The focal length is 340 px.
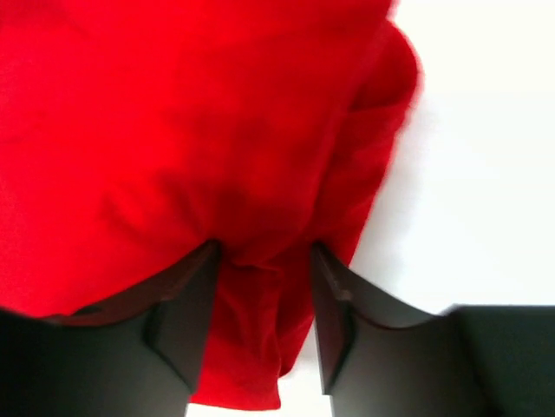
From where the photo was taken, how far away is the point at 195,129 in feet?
0.413

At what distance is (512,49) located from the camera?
106 millimetres

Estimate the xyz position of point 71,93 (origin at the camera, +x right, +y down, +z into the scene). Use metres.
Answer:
(-0.078, -0.045, 0.127)

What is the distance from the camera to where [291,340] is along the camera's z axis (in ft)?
0.484

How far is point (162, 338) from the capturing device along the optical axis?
0.079m

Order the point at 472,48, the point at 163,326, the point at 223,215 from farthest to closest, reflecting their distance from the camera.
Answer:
1. the point at 223,215
2. the point at 472,48
3. the point at 163,326

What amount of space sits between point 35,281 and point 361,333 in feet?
0.525

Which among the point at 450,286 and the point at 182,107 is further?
the point at 450,286

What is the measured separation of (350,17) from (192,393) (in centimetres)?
12.8

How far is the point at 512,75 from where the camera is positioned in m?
0.109

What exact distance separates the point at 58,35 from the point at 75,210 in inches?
2.69

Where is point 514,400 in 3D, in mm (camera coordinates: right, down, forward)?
(21, 16, 29)

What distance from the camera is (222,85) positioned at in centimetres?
11.8

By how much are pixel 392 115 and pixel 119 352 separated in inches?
3.98

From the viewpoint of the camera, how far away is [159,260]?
0.496 feet

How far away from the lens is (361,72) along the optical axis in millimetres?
110

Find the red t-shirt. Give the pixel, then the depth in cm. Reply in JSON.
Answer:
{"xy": [174, 130], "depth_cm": 12.7}

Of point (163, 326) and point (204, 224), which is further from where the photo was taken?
point (204, 224)
